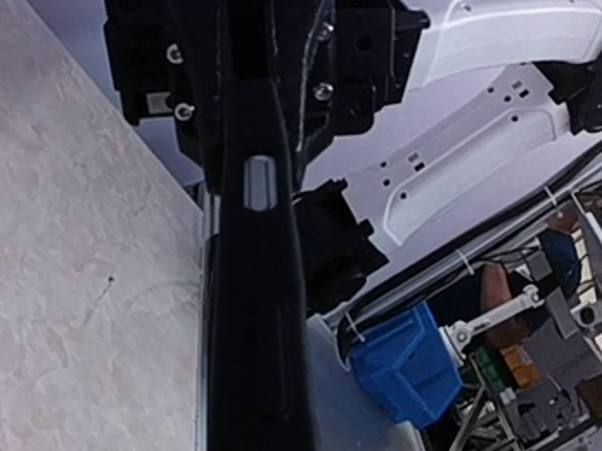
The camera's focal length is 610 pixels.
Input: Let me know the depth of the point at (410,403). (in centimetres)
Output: 83.6 cm.
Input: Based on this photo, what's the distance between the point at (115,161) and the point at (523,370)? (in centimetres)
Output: 385.8 cm.
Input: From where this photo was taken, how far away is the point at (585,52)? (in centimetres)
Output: 42.2 cm.
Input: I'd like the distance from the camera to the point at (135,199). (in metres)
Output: 0.511 m.
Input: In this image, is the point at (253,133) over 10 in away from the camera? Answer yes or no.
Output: No.
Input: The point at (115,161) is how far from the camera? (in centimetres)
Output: 51.1 cm.
